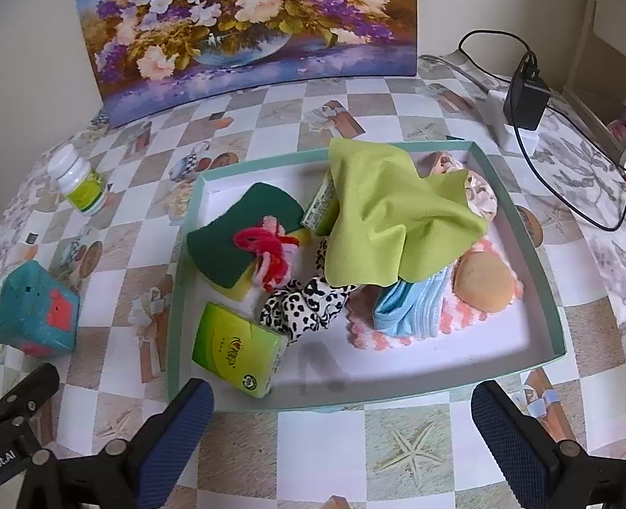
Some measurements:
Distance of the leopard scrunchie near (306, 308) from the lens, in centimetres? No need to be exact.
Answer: Maybe 20 centimetres.
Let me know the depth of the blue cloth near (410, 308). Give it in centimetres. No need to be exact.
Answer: 20 centimetres from the camera.
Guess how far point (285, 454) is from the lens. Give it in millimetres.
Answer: Roughly 183 millimetres from the viewpoint.
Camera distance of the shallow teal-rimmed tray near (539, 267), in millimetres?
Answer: Depth: 202 millimetres.
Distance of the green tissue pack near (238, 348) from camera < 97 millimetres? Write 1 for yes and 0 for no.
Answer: 0
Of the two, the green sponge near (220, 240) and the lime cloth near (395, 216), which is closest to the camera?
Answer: The lime cloth, I think.
